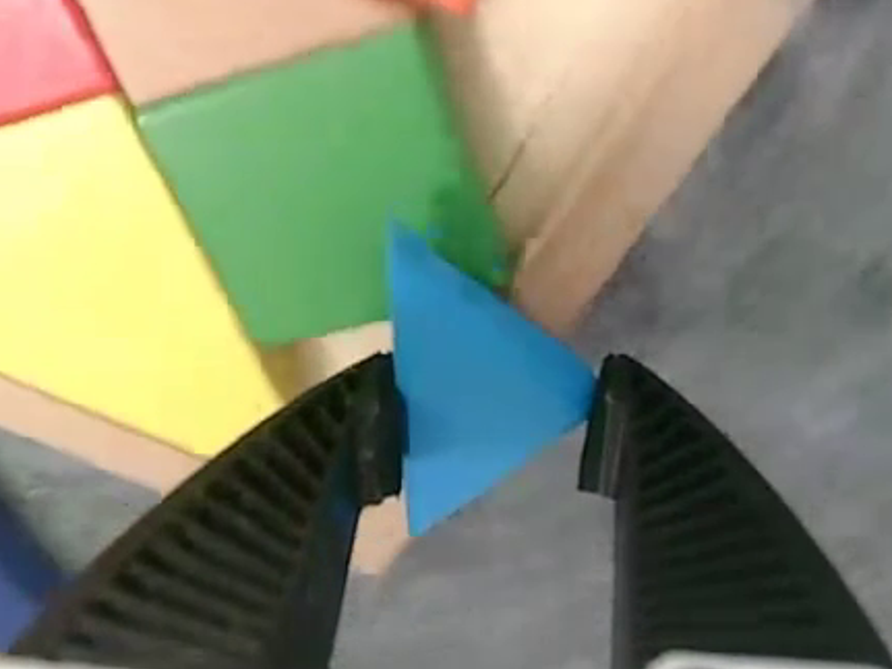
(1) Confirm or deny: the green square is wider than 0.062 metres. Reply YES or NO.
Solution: NO
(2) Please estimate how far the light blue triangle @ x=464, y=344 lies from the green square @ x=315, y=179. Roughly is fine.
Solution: ~0.03 metres
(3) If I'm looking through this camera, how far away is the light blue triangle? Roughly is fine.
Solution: ~0.11 metres
